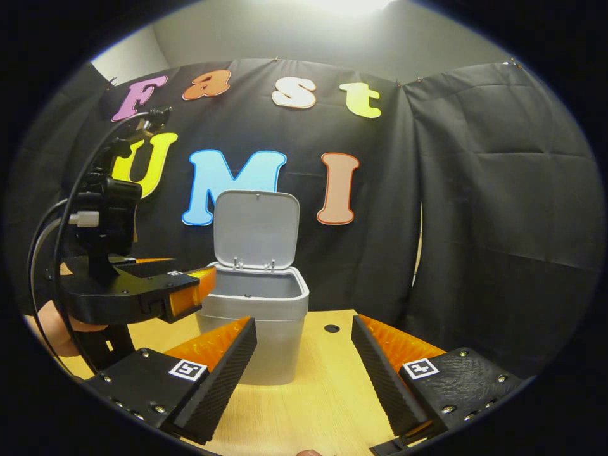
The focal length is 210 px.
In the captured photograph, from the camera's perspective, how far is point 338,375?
363mm

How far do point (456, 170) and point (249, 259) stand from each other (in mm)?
785

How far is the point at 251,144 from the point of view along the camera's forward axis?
25.51 inches

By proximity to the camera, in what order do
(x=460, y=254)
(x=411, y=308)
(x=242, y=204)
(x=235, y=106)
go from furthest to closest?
(x=411, y=308), (x=235, y=106), (x=460, y=254), (x=242, y=204)

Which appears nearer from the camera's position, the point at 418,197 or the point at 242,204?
the point at 242,204

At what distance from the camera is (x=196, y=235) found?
631 mm

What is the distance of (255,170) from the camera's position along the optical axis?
2.114 ft

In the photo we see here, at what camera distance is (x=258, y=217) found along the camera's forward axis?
44.2 centimetres

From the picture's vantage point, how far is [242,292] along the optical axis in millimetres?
466

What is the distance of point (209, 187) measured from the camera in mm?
618

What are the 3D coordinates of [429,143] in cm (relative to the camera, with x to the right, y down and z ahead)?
(53.5, -41.6, 66.6)

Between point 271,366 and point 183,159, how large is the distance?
0.76m

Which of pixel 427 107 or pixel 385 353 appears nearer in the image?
pixel 385 353

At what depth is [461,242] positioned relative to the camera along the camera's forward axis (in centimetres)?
55.3

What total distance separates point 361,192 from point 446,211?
1.157 feet

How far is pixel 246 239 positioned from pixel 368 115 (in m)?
0.79

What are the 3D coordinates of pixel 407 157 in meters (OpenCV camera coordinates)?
(0.446, -0.350, 0.738)

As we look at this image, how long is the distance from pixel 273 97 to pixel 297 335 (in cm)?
91.4

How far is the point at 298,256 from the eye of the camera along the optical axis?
734mm

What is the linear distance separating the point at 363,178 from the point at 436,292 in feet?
1.94

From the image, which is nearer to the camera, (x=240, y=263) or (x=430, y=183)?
(x=240, y=263)

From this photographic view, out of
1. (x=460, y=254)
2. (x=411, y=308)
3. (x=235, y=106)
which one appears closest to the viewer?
(x=460, y=254)

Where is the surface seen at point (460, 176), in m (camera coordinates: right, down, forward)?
(0.574, -0.222, 0.554)
